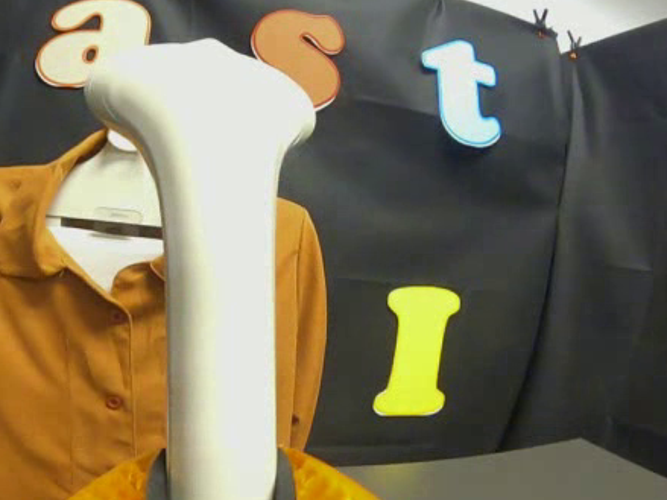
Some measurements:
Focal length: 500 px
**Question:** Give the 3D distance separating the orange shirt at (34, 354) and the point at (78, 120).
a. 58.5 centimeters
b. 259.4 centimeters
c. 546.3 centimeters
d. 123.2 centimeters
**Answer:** a

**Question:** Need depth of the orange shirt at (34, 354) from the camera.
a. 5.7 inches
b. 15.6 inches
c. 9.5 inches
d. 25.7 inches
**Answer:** b

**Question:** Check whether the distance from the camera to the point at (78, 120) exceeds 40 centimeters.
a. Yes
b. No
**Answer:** a

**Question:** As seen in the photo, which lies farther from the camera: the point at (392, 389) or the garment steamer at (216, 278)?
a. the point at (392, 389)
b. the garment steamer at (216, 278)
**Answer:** a

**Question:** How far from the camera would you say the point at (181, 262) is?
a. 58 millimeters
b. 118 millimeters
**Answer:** b

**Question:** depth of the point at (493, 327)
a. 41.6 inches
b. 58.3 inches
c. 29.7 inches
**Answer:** a

